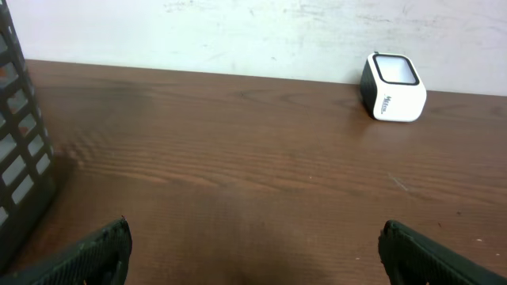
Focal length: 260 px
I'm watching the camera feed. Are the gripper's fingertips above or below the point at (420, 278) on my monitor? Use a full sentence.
In the image, the gripper's fingertips are above the point at (420, 278).
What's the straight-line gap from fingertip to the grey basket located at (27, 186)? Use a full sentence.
The grey basket located at (27, 186) sits 284 millimetres from the gripper's fingertips.
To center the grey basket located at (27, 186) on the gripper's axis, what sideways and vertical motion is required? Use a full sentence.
To center the grey basket located at (27, 186) on the tool axis, the gripper moves 232 millimetres to the left and 81 millimetres down.
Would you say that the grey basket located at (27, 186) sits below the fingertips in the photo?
No.
